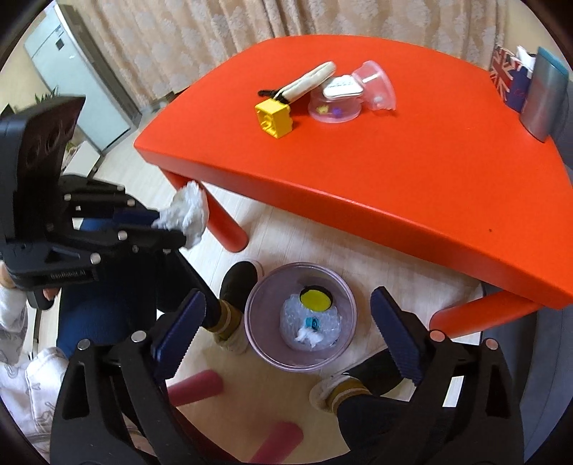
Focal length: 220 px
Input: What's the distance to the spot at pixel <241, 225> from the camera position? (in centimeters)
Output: 75.9 cm
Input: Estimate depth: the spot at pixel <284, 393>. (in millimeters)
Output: 478 mm
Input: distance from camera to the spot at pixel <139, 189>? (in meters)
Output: 1.048 m
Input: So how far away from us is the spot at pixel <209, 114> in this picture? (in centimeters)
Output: 27.9 cm
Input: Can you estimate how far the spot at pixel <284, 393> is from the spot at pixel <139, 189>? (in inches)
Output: 48.3 in
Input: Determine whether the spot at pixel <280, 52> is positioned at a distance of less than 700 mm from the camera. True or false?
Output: true
